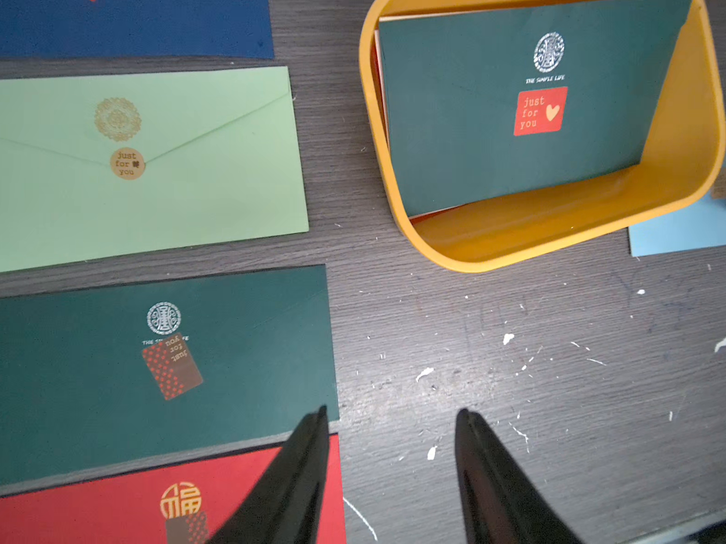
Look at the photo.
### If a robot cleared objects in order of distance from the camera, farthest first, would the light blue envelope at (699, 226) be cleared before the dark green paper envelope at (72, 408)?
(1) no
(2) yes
(2)

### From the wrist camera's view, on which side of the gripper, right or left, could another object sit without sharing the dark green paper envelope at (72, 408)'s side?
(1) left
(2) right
(2)

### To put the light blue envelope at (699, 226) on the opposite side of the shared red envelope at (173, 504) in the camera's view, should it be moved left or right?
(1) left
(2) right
(1)

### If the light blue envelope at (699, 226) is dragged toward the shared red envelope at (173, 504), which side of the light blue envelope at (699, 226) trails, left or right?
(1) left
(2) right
(2)

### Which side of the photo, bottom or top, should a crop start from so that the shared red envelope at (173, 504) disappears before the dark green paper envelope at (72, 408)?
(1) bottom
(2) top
(1)

